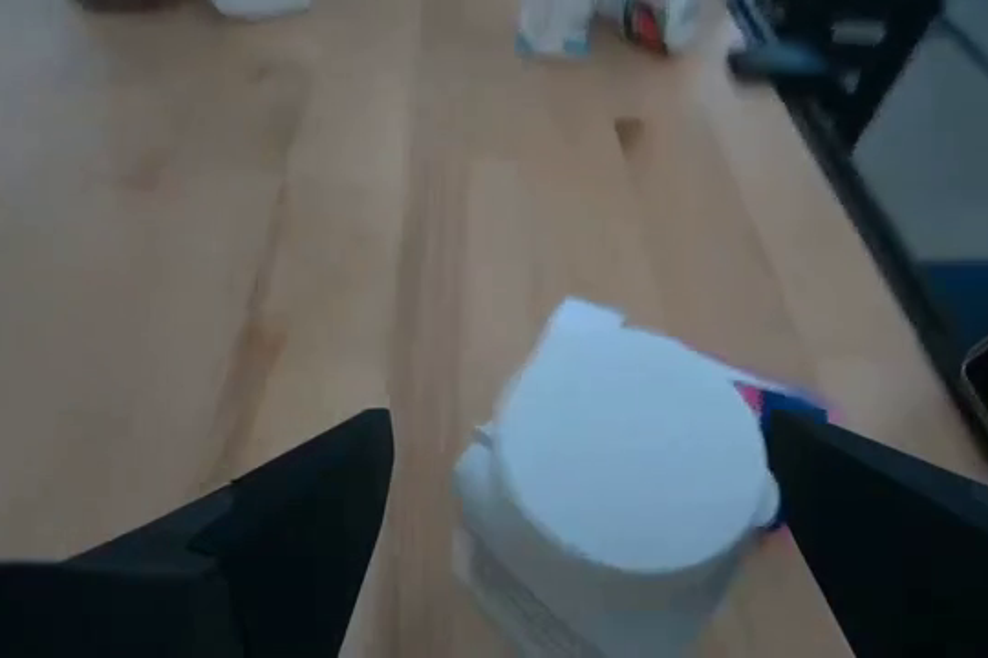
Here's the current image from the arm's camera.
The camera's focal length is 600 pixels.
1. Quick one: fingertip distance to the white bottle at pixel [617, 490]? Use a full sentence.
Distance from the claw tips to the white bottle at pixel [617, 490] is estimated at 23 millimeters.
